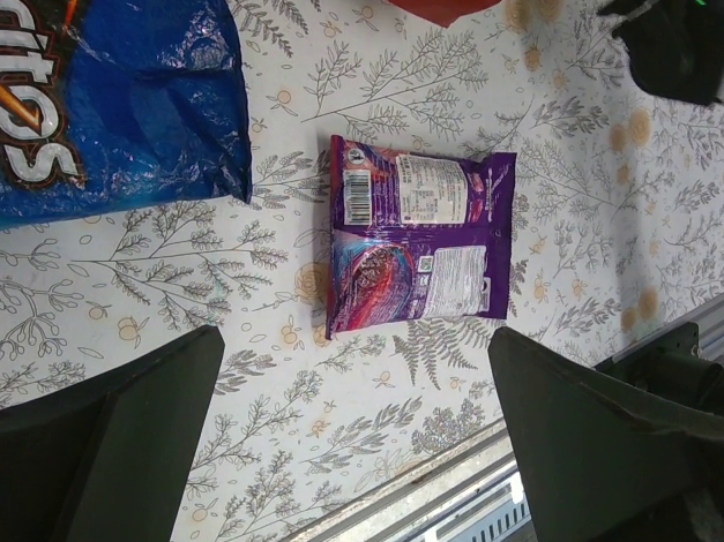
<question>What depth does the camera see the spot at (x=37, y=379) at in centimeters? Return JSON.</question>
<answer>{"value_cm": 24.2}</answer>
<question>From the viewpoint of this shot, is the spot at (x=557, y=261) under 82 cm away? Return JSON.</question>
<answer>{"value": true}</answer>
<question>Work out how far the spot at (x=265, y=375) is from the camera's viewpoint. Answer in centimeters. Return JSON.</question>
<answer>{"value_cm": 30.5}</answer>
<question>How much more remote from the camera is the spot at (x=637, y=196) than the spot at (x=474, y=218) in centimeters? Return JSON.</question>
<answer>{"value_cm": 14.7}</answer>
